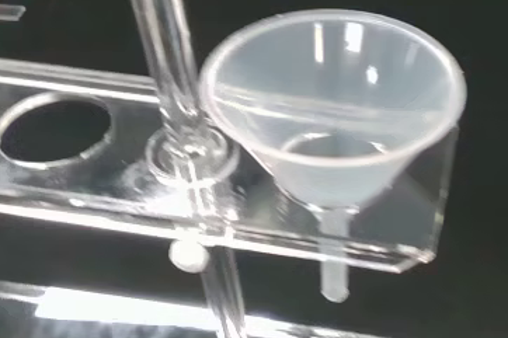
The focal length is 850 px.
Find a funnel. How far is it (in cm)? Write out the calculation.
Position in the image: (334, 96)
Edge pixels: (273, 176), (453, 59)
Span in pixels = sqrt((453 - 273)^2 + (176 - 59)^2) = 215 px
Real span ≈ 7.5 cm
Depth = focal length * real span / span in pixels = 850 * 7.5 / 215 = 29.7 cm
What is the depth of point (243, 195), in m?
0.319
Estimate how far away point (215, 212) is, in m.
0.315
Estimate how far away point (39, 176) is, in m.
0.329
